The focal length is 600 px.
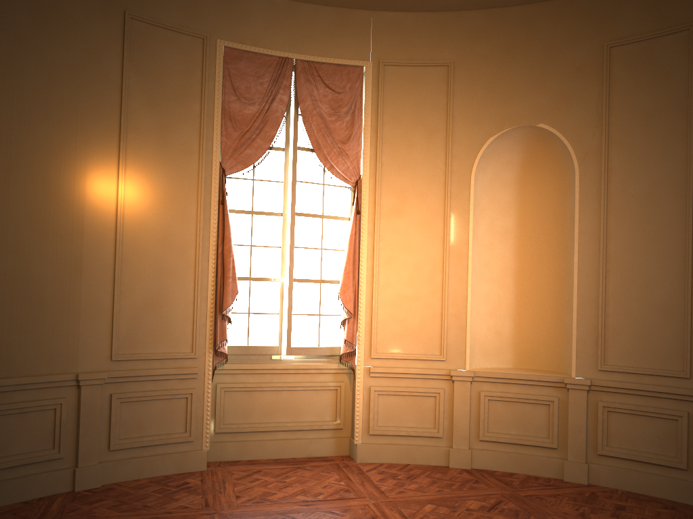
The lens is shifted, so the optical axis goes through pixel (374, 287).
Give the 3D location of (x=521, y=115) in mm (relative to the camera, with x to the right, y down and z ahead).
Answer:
(1343, -1565, 5476)

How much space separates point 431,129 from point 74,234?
10.5ft

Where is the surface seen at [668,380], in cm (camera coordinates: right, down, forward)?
(235, 75, 479)

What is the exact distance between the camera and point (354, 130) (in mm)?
5618

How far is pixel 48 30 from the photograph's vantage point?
4.42 metres

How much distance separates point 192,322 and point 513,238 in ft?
10.2

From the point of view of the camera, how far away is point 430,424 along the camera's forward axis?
5.58 metres

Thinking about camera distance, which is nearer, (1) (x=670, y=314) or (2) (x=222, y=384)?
(1) (x=670, y=314)

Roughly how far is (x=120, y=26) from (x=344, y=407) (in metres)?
3.84

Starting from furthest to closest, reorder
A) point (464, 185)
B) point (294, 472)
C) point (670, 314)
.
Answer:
point (464, 185)
point (294, 472)
point (670, 314)

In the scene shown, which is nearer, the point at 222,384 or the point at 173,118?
the point at 173,118

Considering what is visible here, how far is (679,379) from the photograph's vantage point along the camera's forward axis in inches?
186

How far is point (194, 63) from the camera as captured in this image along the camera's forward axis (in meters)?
5.18

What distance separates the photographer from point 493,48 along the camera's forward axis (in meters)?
5.57

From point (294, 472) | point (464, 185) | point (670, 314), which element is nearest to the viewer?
point (670, 314)

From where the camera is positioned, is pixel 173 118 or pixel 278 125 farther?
pixel 278 125

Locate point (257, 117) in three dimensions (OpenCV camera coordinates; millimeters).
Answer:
(-1041, -1512, 5354)

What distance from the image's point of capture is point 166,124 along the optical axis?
16.6 feet

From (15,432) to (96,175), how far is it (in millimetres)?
1992

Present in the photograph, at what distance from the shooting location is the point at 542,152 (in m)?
5.70

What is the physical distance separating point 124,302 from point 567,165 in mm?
4045

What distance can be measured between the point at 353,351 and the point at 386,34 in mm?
3028

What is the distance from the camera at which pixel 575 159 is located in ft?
17.3
